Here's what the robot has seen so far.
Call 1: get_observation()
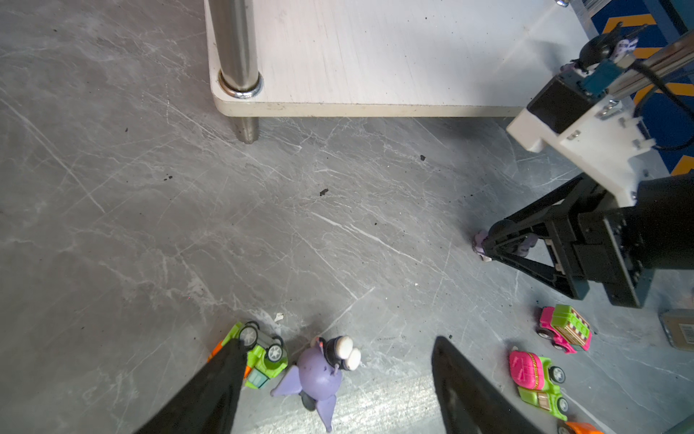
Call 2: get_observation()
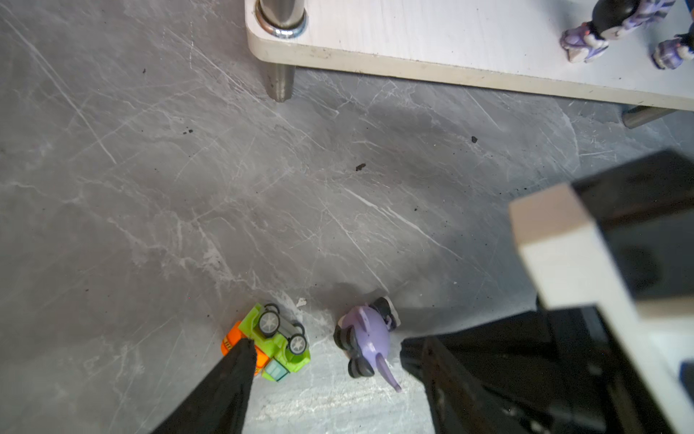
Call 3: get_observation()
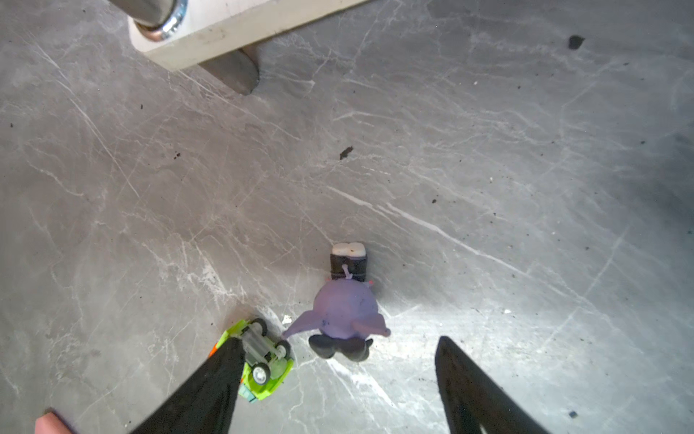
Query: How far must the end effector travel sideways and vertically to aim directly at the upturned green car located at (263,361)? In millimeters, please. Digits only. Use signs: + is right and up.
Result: -45, -56
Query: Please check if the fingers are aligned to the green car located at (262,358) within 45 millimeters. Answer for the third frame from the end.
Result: no
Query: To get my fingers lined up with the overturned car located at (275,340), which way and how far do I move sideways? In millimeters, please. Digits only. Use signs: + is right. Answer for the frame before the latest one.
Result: -37
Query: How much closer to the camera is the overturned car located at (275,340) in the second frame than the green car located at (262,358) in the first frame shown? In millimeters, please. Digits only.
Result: 23
